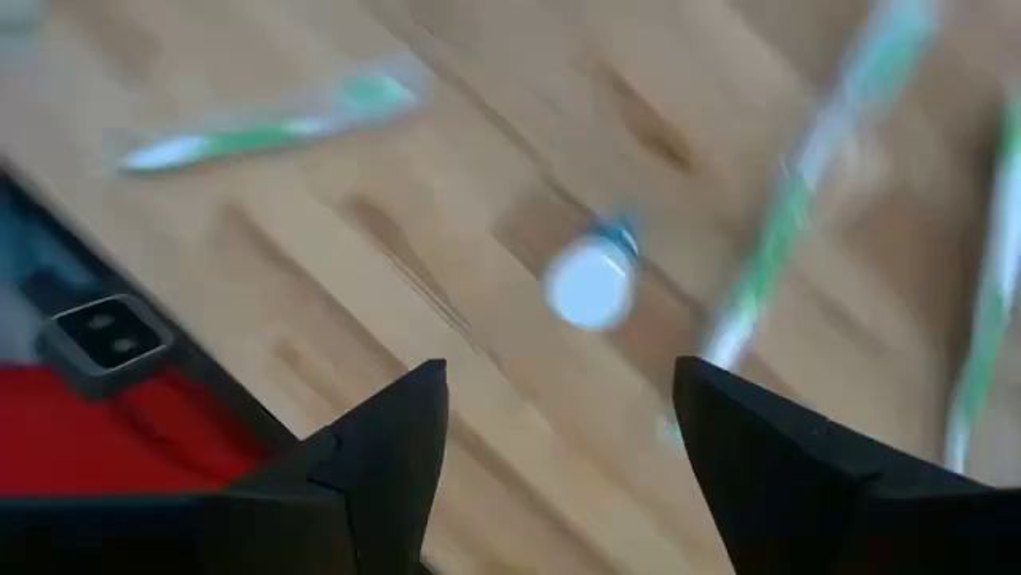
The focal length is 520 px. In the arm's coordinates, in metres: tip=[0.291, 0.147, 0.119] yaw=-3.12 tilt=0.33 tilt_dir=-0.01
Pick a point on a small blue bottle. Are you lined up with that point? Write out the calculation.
Small blue bottle: pixel (594, 285)
Going straight down, the gripper lands at: (603, 308)
Error right in the image ≈ -0.004 m
Error up in the image ≈ 0.007 m
Image right, in the arm's axes = (cos(yaw), sin(yaw)) = (cos(-3.12), sin(-3.12)) = (-1.000, -0.022)
Image up, in the arm's axes = (-sin(yaw), cos(yaw)) = (0.022, -1.000)
Move = error right × image right + error up × image up = -0.004 × (-1.000, -0.022) + 0.007 × (0.022, -1.000) = (0.004, -0.007) m
Target = tip + move = (0.291, 0.147) + (0.004, -0.007) = (0.295, 0.140) m
Length of the move = √(0.004² + (-0.007)²) = 0.008 m
Lined up (within 0.02 m)? 0.008 < 0.02, so yes
